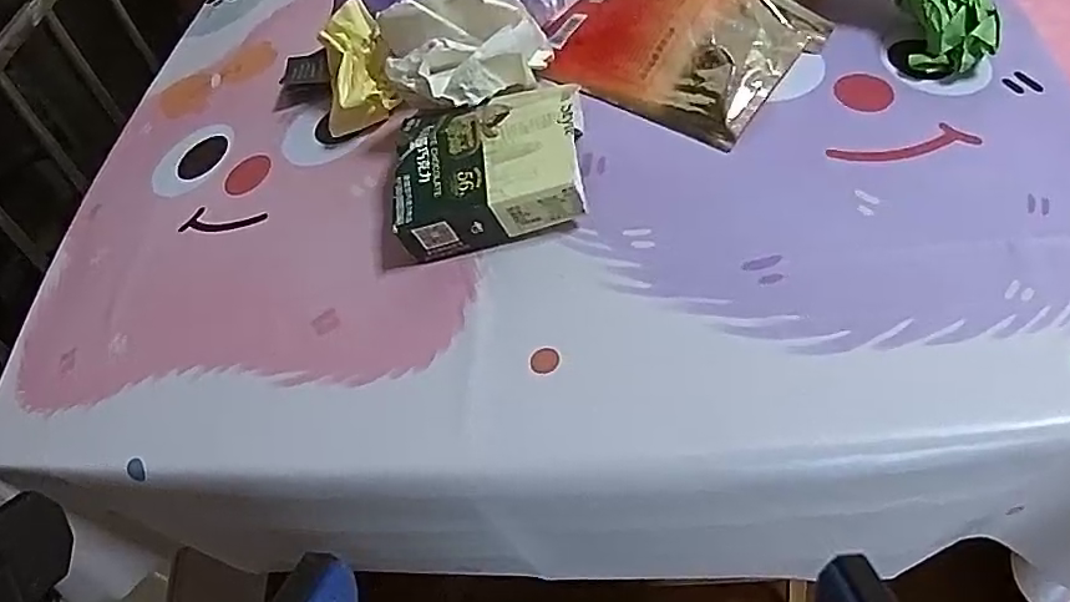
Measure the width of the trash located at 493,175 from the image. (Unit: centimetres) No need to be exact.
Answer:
9 cm.
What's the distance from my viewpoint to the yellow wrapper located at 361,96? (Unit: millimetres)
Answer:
421 mm.
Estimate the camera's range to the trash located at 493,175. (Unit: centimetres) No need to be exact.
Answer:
35 cm.
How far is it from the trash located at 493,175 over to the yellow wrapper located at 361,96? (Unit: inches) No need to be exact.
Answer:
5 in.
